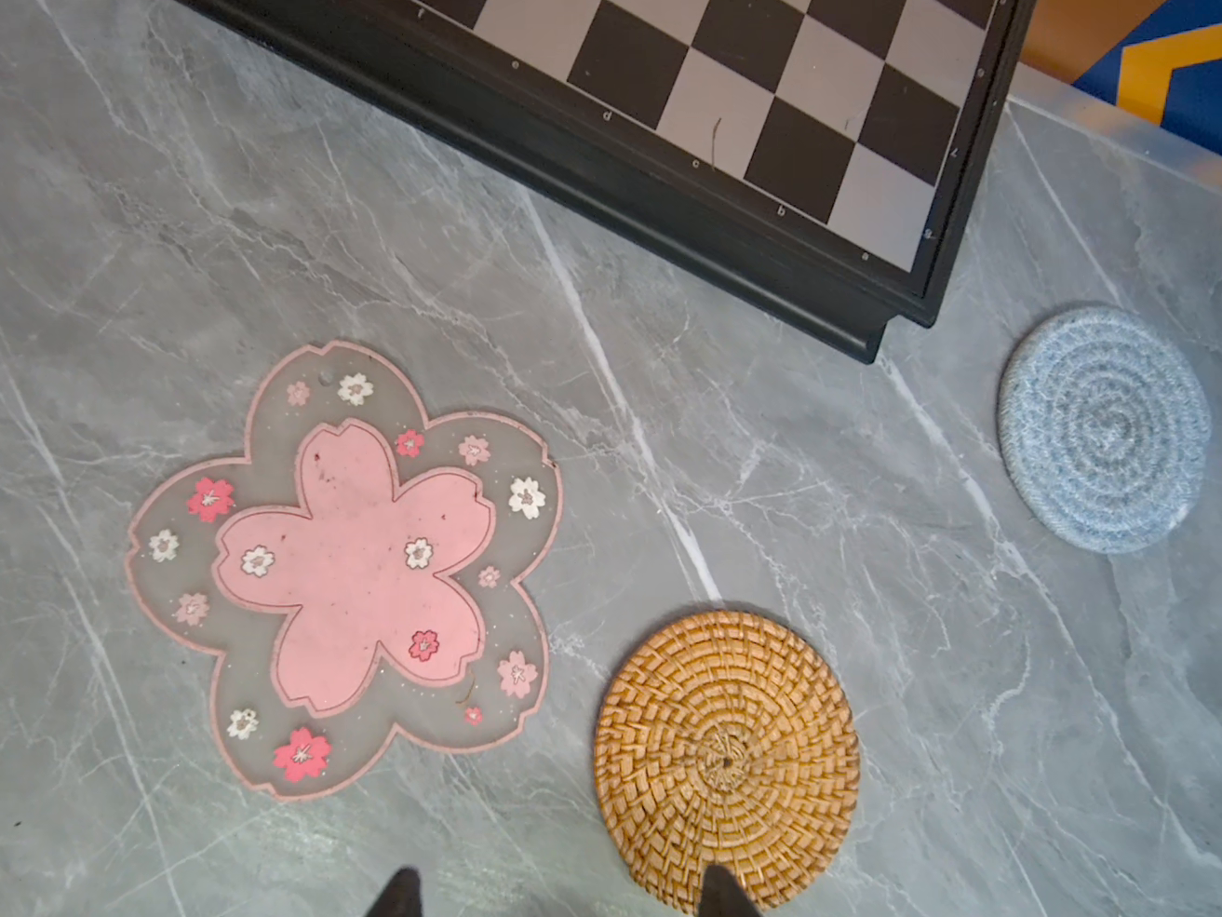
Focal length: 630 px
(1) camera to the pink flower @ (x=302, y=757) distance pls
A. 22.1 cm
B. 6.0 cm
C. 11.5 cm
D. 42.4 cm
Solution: A
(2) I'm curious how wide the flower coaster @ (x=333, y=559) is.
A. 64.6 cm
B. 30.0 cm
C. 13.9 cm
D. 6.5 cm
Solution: C
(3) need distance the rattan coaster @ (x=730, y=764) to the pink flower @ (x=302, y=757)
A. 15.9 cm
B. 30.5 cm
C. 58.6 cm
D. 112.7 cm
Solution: A
